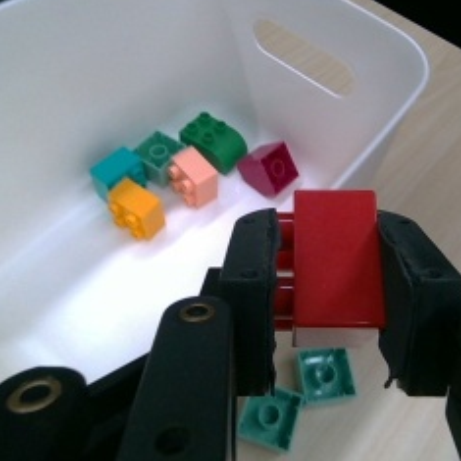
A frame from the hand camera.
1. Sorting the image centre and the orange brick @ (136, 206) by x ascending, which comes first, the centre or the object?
the object
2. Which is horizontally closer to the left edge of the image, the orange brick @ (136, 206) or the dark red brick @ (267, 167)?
the orange brick
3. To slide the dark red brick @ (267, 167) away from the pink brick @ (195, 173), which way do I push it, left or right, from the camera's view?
right
